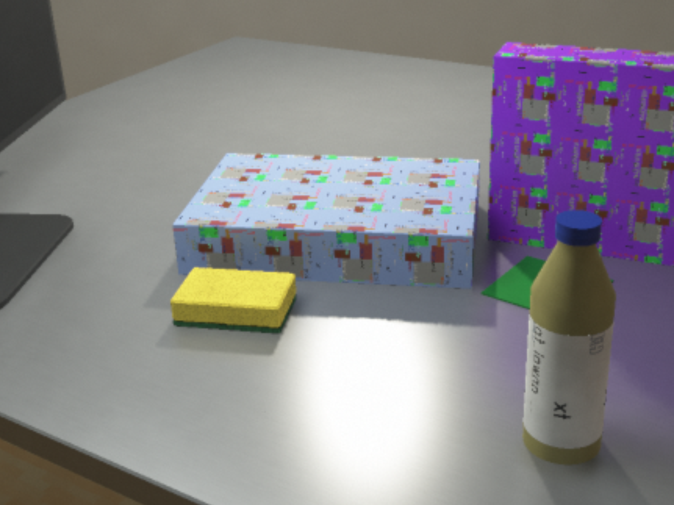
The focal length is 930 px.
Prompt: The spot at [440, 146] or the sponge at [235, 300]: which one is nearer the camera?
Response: The sponge at [235, 300]

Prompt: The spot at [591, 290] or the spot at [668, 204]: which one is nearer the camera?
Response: The spot at [591, 290]

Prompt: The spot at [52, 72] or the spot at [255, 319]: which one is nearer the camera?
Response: The spot at [255, 319]

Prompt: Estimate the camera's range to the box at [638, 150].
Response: 911 mm

